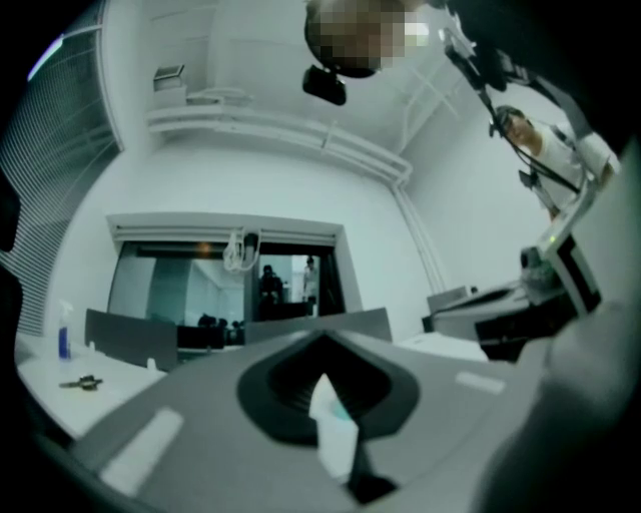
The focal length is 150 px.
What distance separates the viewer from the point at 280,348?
7.4cm

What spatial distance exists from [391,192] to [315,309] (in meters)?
1.934

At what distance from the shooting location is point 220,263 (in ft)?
4.014

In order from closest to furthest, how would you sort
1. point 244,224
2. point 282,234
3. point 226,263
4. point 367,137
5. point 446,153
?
point 226,263
point 244,224
point 282,234
point 446,153
point 367,137

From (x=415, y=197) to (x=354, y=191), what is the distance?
3.724 feet

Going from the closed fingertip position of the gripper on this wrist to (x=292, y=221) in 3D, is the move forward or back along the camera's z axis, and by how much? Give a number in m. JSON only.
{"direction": "forward", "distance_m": 1.081}

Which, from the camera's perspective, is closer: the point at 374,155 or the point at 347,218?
the point at 347,218

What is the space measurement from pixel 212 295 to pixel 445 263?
103.31 inches

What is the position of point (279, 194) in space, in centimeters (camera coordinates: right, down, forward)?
(-35.8, -52.3, 121.2)

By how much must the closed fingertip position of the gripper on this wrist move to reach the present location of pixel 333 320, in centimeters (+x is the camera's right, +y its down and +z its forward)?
(5.0, 27.8, 63.3)

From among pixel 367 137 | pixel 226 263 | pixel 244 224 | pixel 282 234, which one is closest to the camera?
pixel 226 263

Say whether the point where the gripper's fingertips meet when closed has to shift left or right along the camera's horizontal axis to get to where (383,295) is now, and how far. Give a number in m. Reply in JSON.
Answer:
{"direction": "right", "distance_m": 0.490}

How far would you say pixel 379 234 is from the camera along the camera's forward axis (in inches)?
57.98

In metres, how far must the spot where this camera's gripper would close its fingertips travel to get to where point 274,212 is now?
1.134

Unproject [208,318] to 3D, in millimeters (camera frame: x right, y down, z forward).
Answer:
(-941, 518, 1034)

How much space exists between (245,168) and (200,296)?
1219mm

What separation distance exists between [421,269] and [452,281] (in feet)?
1.751

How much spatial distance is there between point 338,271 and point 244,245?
0.840 m

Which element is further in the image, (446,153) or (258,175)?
(446,153)

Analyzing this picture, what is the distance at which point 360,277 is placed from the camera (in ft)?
3.752

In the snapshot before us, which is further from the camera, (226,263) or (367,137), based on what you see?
(367,137)

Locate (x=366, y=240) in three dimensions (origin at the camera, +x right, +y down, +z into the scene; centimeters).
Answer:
(40.7, -13.9, 135.4)

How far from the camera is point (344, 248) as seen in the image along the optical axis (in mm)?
1302

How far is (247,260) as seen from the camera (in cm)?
110.2

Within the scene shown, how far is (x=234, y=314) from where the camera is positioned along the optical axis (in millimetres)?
1117

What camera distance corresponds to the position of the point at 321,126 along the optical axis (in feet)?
4.377

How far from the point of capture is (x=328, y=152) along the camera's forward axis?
5.265 feet
